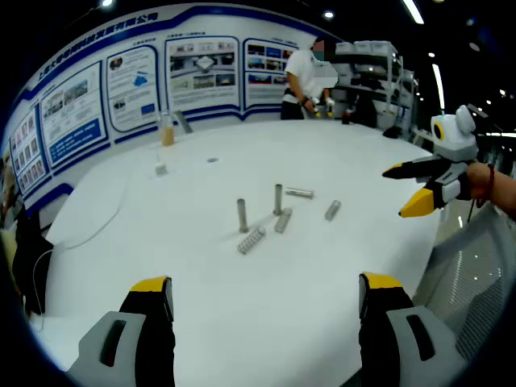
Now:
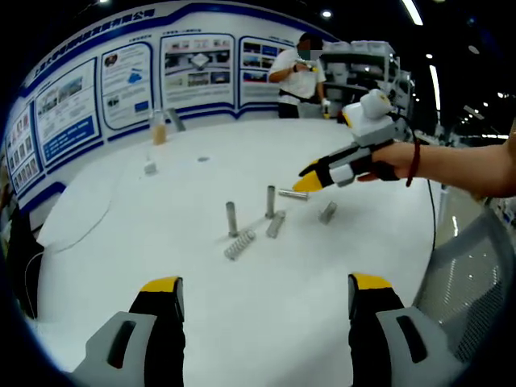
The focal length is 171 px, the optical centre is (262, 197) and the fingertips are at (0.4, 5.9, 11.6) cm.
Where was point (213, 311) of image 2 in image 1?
[224, 304]
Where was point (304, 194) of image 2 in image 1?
[309, 193]
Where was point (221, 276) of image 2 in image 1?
[232, 270]
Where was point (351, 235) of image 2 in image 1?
[355, 231]
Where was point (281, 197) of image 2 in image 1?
[288, 196]
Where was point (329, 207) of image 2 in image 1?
[333, 205]
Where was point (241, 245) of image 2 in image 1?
[252, 240]
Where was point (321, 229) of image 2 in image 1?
[326, 225]
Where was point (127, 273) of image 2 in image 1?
[138, 269]
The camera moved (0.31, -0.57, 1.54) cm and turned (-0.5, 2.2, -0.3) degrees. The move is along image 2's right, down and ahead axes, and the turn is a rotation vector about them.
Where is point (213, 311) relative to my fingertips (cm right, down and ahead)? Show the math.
In image 1: (224, 304)
Lens distortion: too large to triangulate
Depth by eye ≈ 15.4 cm
Right of the camera ≈ -5.5 cm
Down from the camera ≈ 12.7 cm
From the fingertips = (right, down, depth) − fingertips = (-5.5, 12.7, 15.4) − (0.4, 5.9, 11.6) = (-5.9, 6.8, 3.8) cm
Between the fingers? no
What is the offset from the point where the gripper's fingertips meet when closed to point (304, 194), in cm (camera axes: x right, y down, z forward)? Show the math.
In image 1: (309, 193)
Lens distortion: small
Without the rotation = (309, 193) rotated by (0.5, -2.2, 0.3) degrees = (302, 192)
Disparity in x = 302 − 304 = -2 px, too small to triangulate
Depth by eye ≈ 33.2 cm
Right of the camera = (x − centre x) × depth ÷ focal length = (304 − 262) × 33.2 ÷ 171 = 8.2 cm
Down from the camera = (y − centre y) × depth ÷ focal length = (194 − 197) × 33.2 ÷ 171 = -0.6 cm
From the fingertips = (right, down, depth) − fingertips = (8.2, -0.6, 33.2) − (0.4, 5.9, 11.6) = (7.8, -6.5, 21.6) cm
Between the fingers? no
